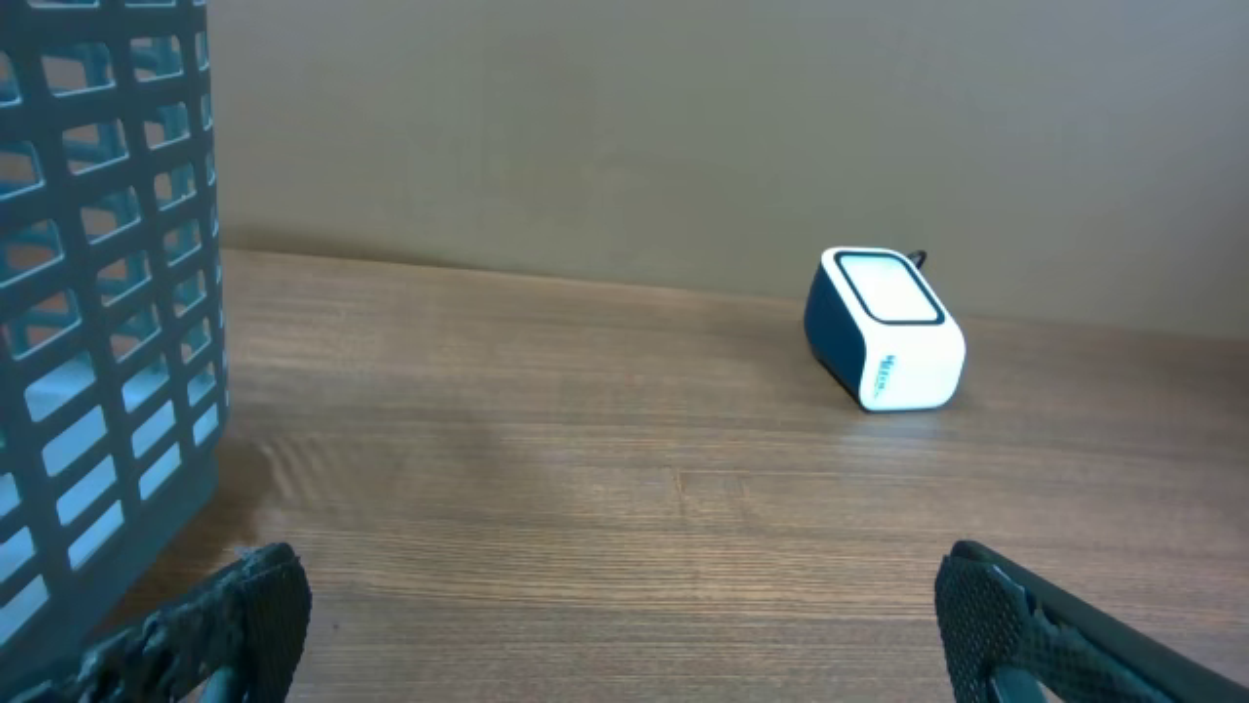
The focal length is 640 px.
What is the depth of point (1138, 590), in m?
0.346
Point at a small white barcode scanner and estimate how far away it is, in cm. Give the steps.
Position in the image: (883, 329)
Opposite edges: (824, 254), (934, 406)
Size in the image = √((934 - 824)² + (406 - 254)²) = 188 px
True size ≈ 14.3 cm
Depth = focal length · true size / size in the image = 640 · 14.3 / 188 = 48.7 cm
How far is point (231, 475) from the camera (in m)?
0.337
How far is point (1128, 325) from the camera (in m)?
0.687
